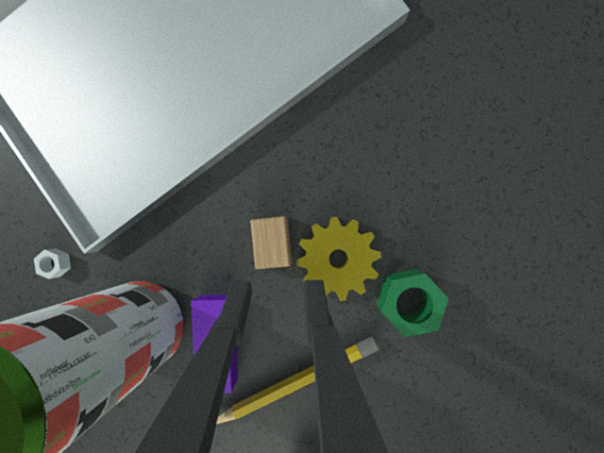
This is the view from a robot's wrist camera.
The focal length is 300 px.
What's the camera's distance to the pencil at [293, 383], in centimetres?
22 centimetres
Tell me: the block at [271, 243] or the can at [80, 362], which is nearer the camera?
The can
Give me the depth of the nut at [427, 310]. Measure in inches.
8 inches
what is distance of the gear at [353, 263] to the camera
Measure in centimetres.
21 centimetres
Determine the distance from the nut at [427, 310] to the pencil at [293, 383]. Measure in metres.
0.11 metres
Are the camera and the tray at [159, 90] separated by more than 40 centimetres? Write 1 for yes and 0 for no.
0
